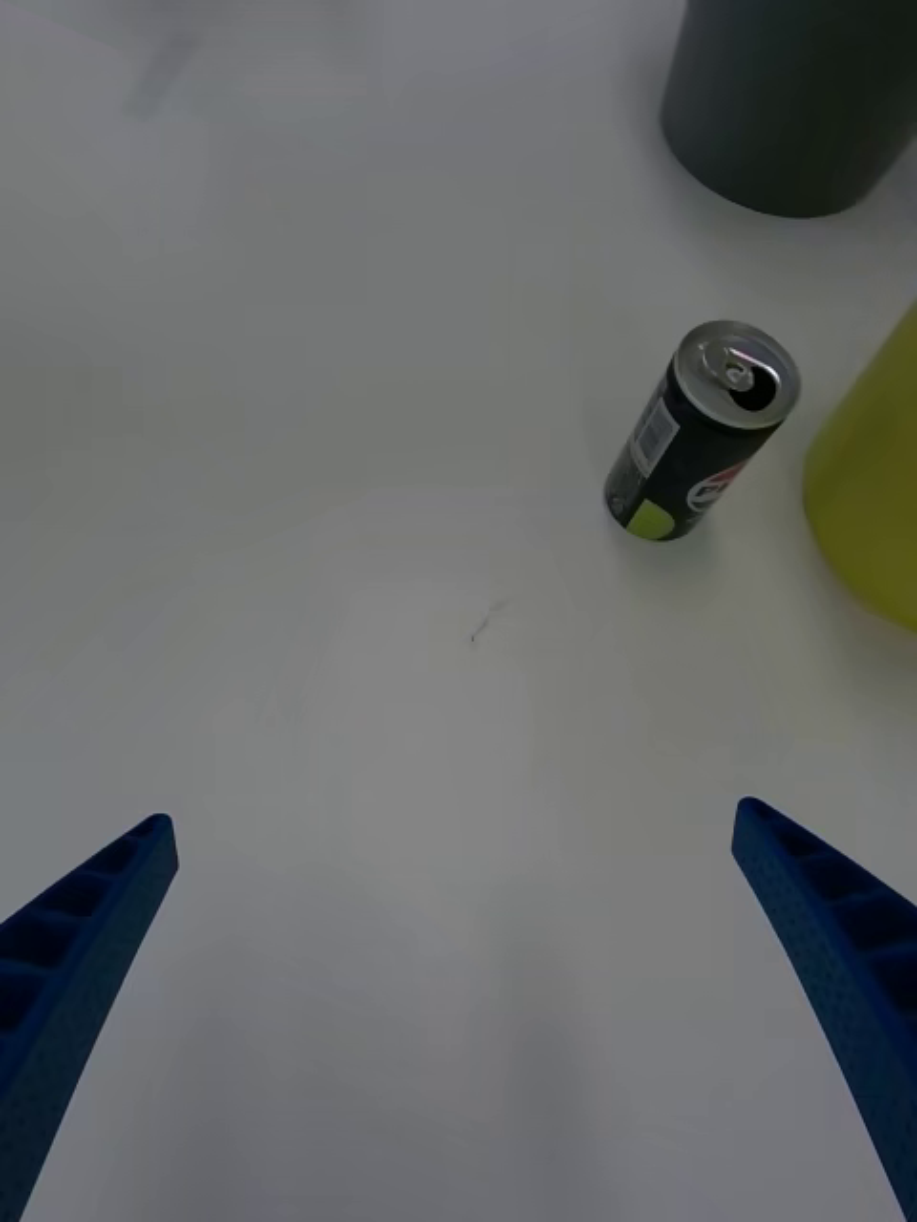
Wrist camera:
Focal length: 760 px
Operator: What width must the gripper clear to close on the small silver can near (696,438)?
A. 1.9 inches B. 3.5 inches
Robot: A
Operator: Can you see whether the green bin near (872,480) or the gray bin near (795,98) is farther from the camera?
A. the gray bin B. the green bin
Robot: A
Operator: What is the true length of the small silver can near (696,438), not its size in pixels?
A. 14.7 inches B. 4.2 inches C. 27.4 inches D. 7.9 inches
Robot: B
